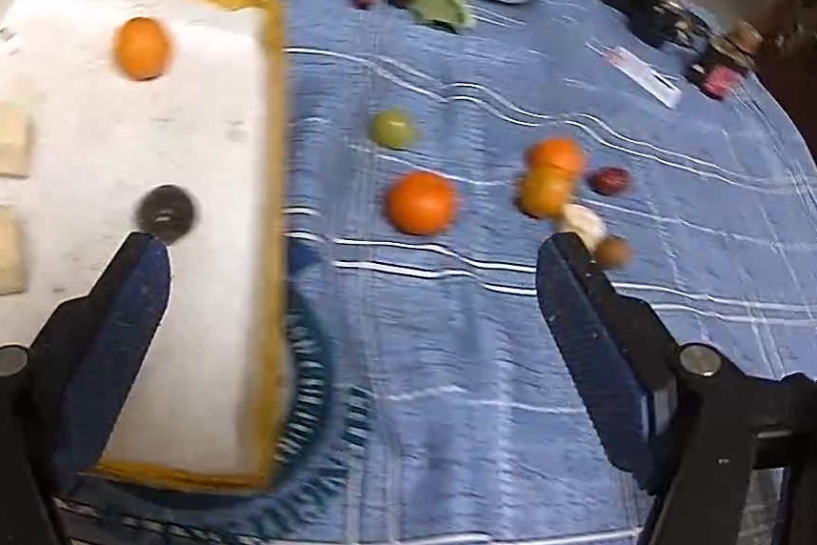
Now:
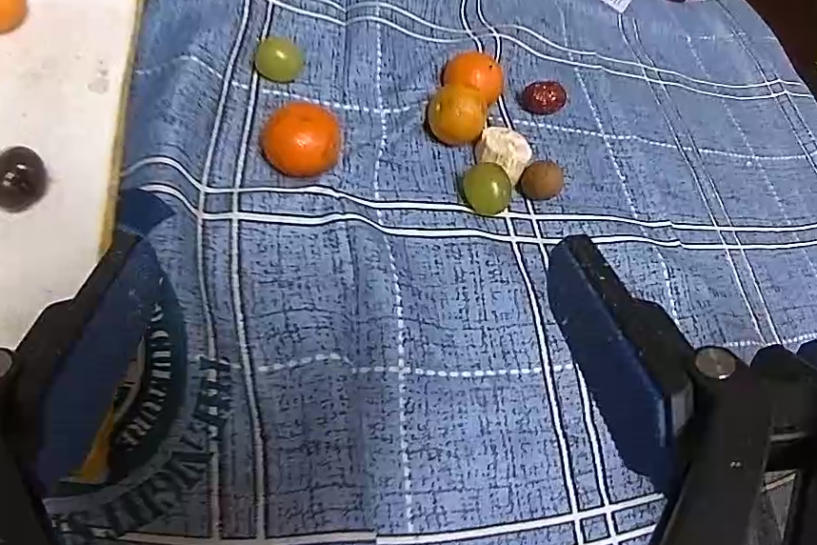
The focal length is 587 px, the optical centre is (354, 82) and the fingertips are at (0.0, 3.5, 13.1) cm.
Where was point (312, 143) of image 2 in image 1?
[433, 207]
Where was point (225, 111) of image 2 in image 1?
[347, 170]
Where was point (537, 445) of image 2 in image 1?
[606, 471]
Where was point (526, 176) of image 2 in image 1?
[599, 248]
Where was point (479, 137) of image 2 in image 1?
[560, 212]
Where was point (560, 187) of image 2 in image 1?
[625, 259]
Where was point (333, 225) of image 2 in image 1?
[447, 279]
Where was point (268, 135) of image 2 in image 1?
[391, 196]
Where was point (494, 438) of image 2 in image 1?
[574, 464]
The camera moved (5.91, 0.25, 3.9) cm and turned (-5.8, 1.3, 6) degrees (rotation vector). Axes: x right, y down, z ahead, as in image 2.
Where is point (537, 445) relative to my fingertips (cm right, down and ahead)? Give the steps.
In image 1: (606, 471)
Lens distortion: too large to triangulate
Estimated depth ≈ 19.7 cm
Right of the camera ≈ 7.5 cm
Down from the camera ≈ 14.7 cm
Offset = (right, down, depth) - fingertips = (7.5, 14.7, 19.7) - (0.0, 3.5, 13.1) = (7.5, 11.2, 6.6) cm
If I closed now, would that point be between the fingertips? no
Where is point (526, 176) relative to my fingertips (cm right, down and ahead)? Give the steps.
In image 1: (599, 248)
Lens distortion: too large to triangulate
Estimated depth ≈ 29.8 cm
Right of the camera ≈ 9.1 cm
Down from the camera ≈ 5.0 cm
Offset = (right, down, depth) - fingertips = (9.1, 5.0, 29.8) - (0.0, 3.5, 13.1) = (9.1, 1.5, 16.7) cm
If I closed now, would that point be between the fingertips? no
